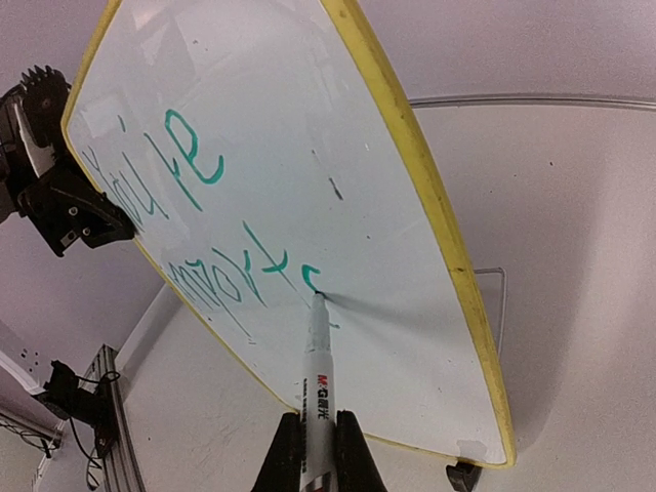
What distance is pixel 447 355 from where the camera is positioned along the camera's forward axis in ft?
0.409

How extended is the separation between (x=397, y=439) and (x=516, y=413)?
0.290ft

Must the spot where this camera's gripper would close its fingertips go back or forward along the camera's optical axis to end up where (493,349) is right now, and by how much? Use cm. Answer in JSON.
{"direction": "forward", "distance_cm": 2.0}

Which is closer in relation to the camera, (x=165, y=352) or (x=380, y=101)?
(x=380, y=101)

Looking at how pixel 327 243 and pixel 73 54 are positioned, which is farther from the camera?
pixel 73 54

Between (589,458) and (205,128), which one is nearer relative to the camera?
(205,128)

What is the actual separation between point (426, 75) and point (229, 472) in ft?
1.971

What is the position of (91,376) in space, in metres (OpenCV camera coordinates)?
(-0.539, 0.306, 0.678)

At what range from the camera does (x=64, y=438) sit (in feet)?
2.088

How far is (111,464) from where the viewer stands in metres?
0.452

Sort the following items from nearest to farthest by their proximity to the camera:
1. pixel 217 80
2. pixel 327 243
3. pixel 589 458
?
pixel 217 80 < pixel 327 243 < pixel 589 458

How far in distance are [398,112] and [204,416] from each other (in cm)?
44.7

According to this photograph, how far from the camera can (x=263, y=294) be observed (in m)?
0.171

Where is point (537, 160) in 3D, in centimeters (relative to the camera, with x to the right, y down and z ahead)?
(22.9, -9.1, 31.5)

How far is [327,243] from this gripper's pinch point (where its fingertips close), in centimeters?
5.8

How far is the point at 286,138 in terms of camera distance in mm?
97

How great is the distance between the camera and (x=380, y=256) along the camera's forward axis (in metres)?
0.109

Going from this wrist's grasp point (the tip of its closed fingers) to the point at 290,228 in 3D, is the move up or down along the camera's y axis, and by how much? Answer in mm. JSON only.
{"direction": "up", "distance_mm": 58}

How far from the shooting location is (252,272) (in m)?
0.161

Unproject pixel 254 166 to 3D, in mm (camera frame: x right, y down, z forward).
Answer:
(-21, -26, 112)

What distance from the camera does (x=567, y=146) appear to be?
298mm

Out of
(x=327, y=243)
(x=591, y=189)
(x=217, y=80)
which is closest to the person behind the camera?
(x=217, y=80)

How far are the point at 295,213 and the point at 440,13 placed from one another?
0.438 metres

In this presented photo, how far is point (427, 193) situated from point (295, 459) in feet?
0.237

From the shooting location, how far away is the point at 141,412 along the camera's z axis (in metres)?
0.501

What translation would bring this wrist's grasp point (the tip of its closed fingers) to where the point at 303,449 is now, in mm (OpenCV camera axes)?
(-6, 2, -11)

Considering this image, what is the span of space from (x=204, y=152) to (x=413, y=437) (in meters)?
0.207
